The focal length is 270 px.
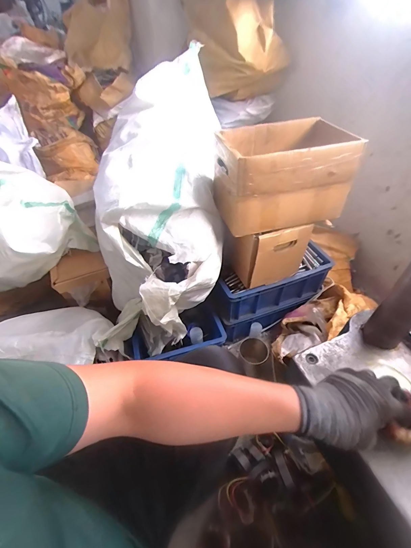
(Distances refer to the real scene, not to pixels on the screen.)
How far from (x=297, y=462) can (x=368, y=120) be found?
1.11m

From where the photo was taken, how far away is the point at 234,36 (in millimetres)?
1026

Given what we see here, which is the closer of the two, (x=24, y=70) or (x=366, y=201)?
(x=366, y=201)

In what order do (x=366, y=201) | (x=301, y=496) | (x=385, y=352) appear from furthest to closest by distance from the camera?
1. (x=366, y=201)
2. (x=301, y=496)
3. (x=385, y=352)

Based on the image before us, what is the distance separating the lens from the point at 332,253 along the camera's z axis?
3.532 feet

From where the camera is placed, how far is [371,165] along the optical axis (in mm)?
1020

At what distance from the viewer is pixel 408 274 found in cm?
41.8

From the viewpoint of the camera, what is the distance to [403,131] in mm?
876

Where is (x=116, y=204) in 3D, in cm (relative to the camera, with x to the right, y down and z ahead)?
(-20.3, -16.0, 61.4)

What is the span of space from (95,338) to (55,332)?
0.14 meters

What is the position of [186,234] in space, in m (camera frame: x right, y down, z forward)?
(-0.049, -0.099, 0.671)

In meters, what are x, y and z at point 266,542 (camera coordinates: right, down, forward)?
(0.131, 0.578, 0.576)

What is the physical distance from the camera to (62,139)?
155.4 cm

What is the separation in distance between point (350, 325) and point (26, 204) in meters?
0.95

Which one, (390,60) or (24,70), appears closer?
(390,60)

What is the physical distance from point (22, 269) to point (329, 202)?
870 millimetres

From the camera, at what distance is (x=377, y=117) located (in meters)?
0.92

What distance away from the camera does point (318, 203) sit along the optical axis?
2.161 ft

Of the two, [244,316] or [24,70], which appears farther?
[24,70]

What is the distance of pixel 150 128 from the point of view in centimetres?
77.8

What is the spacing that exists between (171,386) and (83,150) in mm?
1823

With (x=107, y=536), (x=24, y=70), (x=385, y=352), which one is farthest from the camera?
(x=24, y=70)

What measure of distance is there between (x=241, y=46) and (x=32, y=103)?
1080 millimetres
